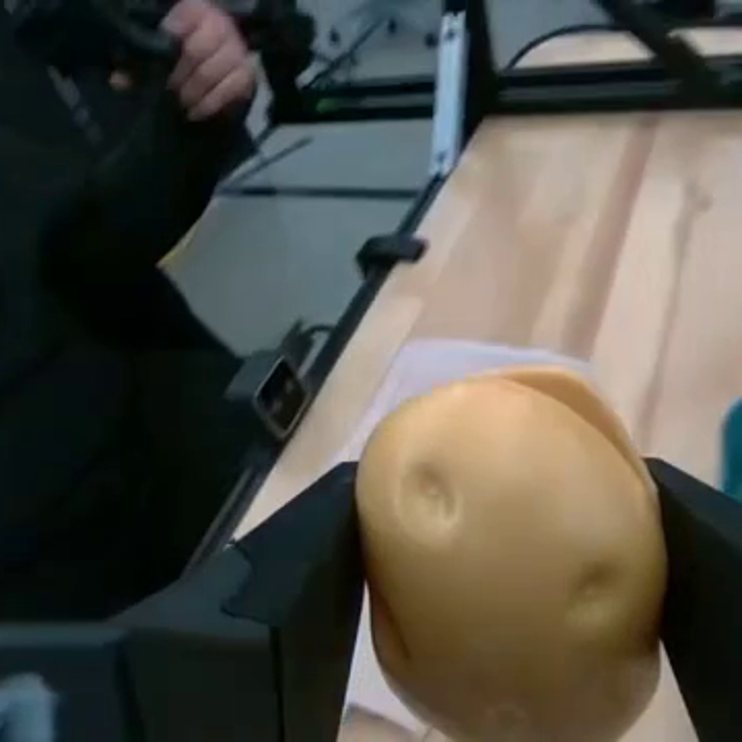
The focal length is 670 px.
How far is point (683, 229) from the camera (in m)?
0.512
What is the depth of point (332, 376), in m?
0.490
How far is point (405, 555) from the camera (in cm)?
8.1
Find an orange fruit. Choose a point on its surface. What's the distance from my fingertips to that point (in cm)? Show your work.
Where the fingertips would meet: at (500, 488), depth ≈ 10.9 cm
Orange fruit: at (512, 547), depth ≈ 7.7 cm
Ahead = object depth - fingertip depth = 7.7 - 10.9 = -3.2 cm
Right of the fingertips ≈ -0.2 cm
Down from the fingertips ≈ 0.1 cm
Distance = sqrt(ahead^2 + right^2 + down^2) = sqrt((-3.2)^2 + (-0.2)^2 + 0.1^2) = 3.2 cm
